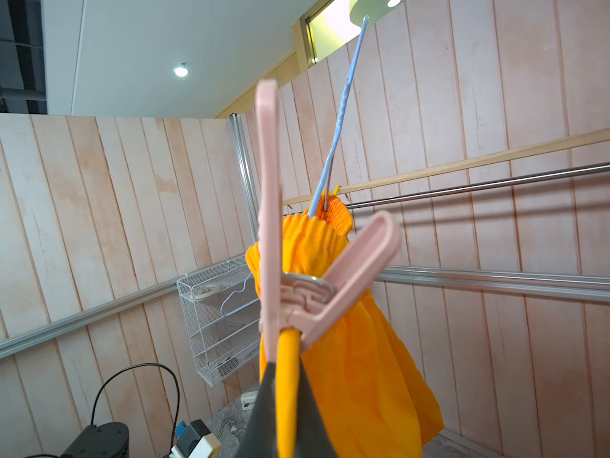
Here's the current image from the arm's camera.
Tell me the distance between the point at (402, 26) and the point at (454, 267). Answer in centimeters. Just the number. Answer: 50.8
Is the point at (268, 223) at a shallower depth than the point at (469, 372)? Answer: yep
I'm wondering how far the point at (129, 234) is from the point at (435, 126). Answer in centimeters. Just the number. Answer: 84.4
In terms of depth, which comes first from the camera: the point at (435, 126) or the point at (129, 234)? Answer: point at (435, 126)
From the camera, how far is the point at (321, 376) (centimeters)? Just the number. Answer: 8.2
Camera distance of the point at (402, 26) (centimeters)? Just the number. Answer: 57.1
